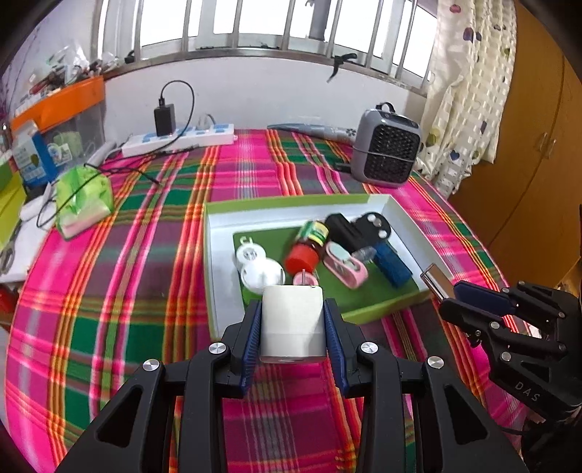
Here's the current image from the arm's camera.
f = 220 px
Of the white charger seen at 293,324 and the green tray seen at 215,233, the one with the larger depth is the green tray.
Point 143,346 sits 5.7 inches from the camera.
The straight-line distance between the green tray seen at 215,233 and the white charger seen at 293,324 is 6.6 inches.
